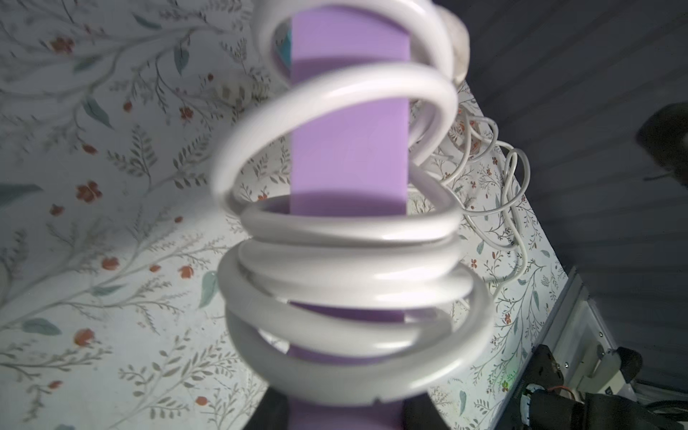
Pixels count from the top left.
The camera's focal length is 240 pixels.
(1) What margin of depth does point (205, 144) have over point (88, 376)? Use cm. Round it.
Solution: 7 cm
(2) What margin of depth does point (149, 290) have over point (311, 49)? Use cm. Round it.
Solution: 15 cm
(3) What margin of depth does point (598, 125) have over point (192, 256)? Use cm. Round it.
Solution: 18 cm
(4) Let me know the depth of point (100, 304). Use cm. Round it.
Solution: 19 cm
